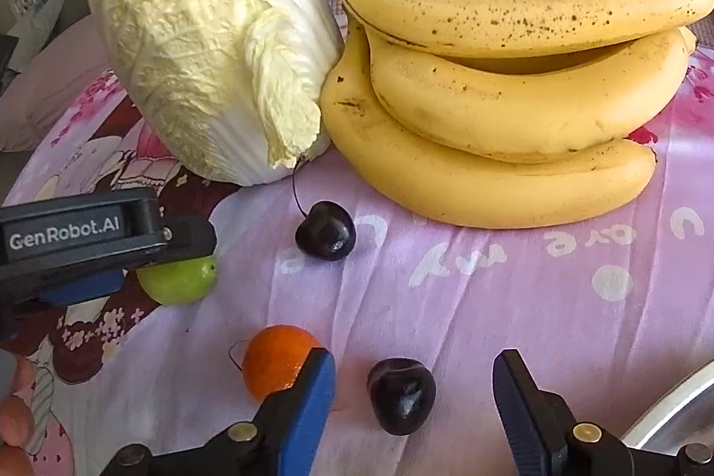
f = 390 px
**If the tangerine located at (276, 352) is to end up where the small dark round fruit located at (401, 387) is now, must it go right or left in the camera view?
1. right 2. left**
1

**Turn this photo 90° to the right: does the small dark round fruit located at (401, 387) end up below or above the tangerine located at (276, 352)?
1. below 2. above**
1

